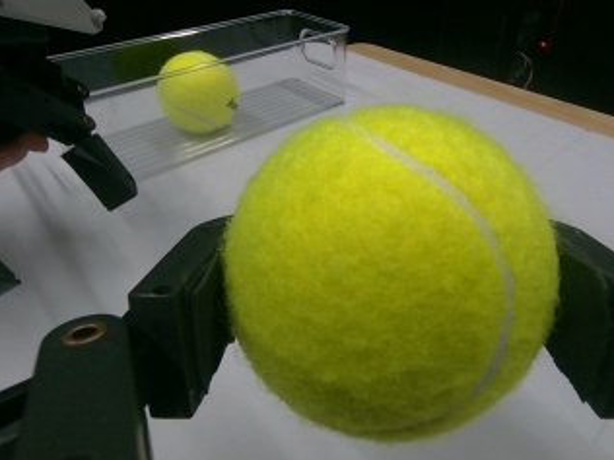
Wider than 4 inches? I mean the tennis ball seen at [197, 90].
no
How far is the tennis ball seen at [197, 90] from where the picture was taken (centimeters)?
31.2 centimeters
